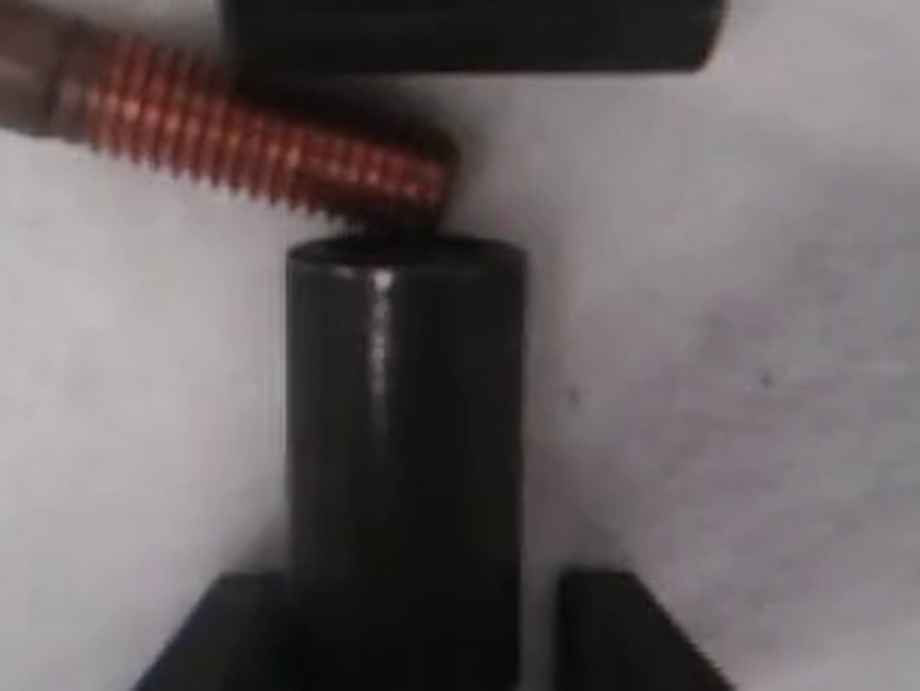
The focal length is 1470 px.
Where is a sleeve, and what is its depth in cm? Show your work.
Position in the image: (403, 463)
Opposite edges: (287, 478), (522, 478)
Apparent span = 522 - 287 = 235 px
Physical span ≈ 1.6 cm
Depth = focal length · physical span / apparent span = 1470 · 1.6 / 235 = 10.0 cm
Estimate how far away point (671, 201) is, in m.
0.107
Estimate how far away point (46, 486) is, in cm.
11.1
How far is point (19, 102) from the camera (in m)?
0.099
